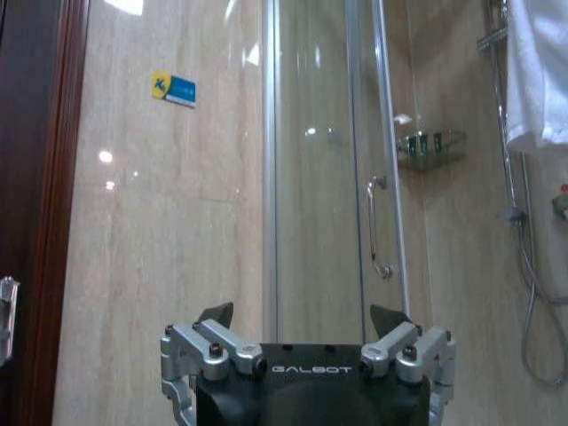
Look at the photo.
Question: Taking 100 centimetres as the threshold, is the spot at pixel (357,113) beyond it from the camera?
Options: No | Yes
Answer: No

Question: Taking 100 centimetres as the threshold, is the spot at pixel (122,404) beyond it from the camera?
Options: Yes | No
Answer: No

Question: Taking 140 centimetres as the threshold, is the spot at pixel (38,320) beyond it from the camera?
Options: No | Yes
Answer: No

